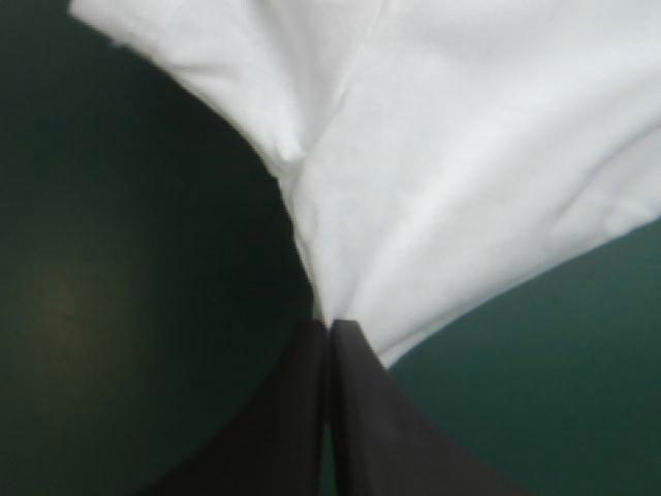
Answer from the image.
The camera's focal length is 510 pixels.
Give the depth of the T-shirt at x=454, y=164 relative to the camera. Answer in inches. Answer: 6.4 in
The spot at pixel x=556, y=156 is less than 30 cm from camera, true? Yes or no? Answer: yes
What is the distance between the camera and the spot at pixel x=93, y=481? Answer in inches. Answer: 7.2 in
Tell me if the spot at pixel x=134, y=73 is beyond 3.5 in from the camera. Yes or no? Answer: yes
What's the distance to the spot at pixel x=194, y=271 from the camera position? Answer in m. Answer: 0.182 m
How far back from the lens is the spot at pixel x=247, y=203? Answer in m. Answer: 0.181 m
